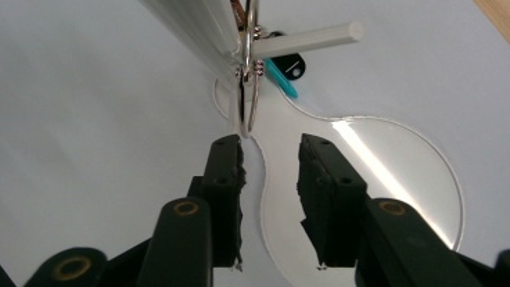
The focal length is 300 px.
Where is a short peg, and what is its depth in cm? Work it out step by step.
Position in the image: (311, 39)
Endpoints: (252, 51), (361, 30)
Span in the image = sqrt((361 - 252)**2 + (51 - 30)**2) = 111 px
Actual span ~ 4.4 cm
Depth = focal length * actual span / span in the image = 300 * 4.4 / 111 = 11.9 cm
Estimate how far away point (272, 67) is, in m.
0.258
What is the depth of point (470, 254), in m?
0.257
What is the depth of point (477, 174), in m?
0.254
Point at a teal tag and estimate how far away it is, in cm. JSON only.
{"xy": [283, 83], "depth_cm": 26.0}
